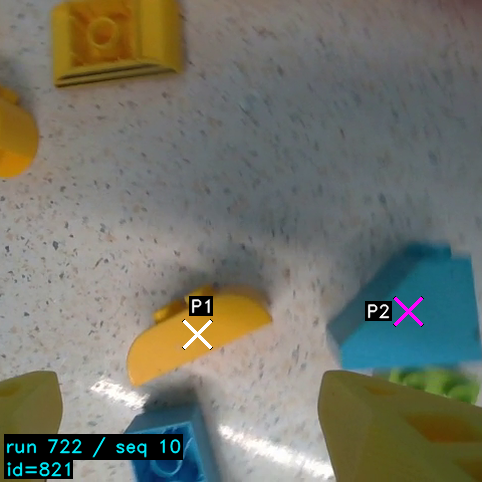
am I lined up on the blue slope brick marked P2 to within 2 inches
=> no
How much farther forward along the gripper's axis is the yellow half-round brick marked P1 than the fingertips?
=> 2.2 inches
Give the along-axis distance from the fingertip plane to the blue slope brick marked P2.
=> 1.9 inches
